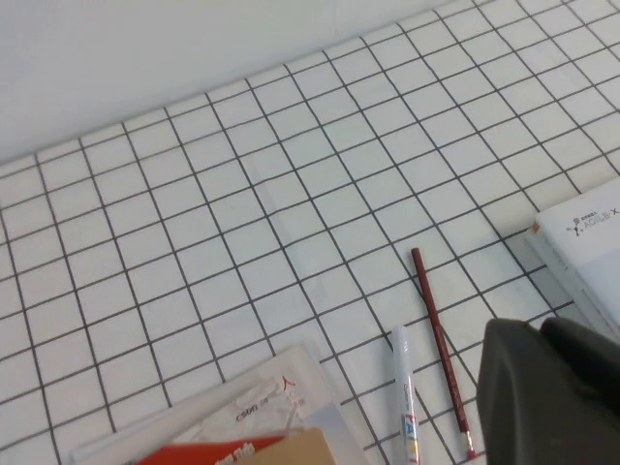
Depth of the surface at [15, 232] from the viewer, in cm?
58 centimetres.
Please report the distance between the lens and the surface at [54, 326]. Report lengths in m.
0.53 metres.
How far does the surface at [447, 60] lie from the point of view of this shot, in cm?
66 centimetres.
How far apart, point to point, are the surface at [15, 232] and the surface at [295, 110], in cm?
31 centimetres.
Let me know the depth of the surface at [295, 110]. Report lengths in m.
0.64 metres.
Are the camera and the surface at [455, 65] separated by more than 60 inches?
No.
